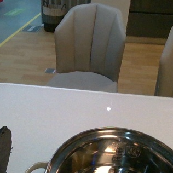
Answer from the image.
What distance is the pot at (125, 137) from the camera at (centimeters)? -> Looks like 40.8 cm.
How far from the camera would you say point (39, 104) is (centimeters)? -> Looks like 73.4 cm.
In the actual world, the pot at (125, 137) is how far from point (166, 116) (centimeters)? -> They're about 35.5 cm apart.
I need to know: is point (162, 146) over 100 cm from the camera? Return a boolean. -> false
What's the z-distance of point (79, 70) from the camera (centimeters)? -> Estimated at 165.3 cm.
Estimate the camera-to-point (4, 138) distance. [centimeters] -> The depth is 9.1 cm.
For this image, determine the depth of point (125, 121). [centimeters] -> About 68.1 cm from the camera.
